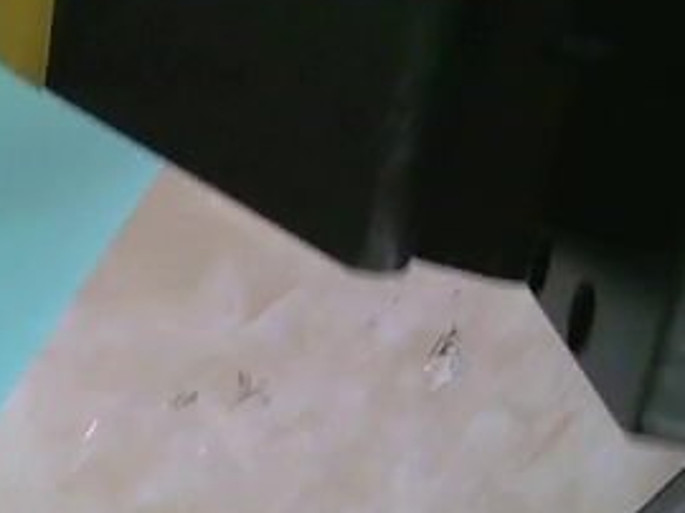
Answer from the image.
lens-to-point at [630, 72] distance: 8.9 cm.
the point at [138, 417] vs the point at [394, 346] nearer: The point at [138, 417].
camera range to the point at [541, 453]: 28.2 cm.
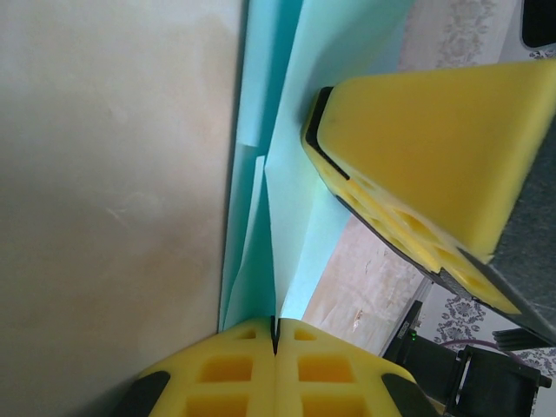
lens-to-point at [437, 296] distance: 69.5 cm.
the point at [82, 146] vs the point at [213, 361] nearer: The point at [82, 146].
camera range to the point at [443, 188]: 6.2 cm.
